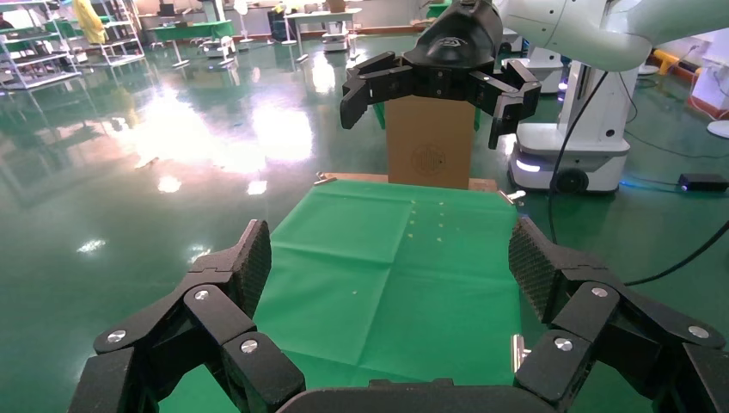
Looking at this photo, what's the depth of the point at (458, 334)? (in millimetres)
About 644mm from the camera.
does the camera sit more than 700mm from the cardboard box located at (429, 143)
yes
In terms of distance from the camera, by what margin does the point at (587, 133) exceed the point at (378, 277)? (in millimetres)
Approximately 1198mm.
